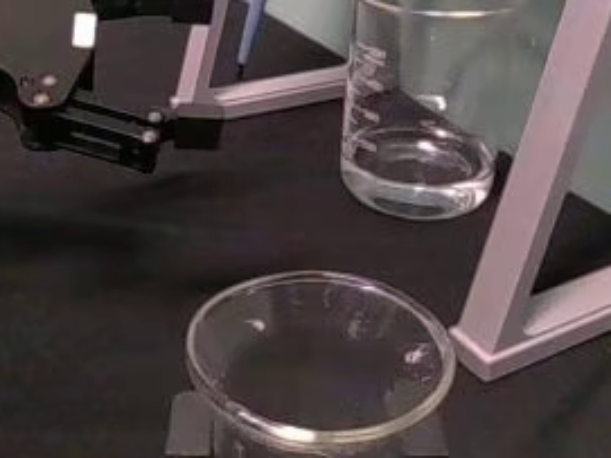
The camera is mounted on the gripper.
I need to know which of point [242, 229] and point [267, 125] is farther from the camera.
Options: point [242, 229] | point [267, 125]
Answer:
point [267, 125]
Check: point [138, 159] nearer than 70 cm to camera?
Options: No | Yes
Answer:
Yes
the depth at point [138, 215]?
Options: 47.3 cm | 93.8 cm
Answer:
47.3 cm
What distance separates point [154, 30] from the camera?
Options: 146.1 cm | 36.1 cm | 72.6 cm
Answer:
72.6 cm
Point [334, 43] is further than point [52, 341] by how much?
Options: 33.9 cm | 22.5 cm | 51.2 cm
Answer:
33.9 cm
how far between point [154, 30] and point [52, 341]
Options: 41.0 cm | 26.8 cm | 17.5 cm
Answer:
41.0 cm
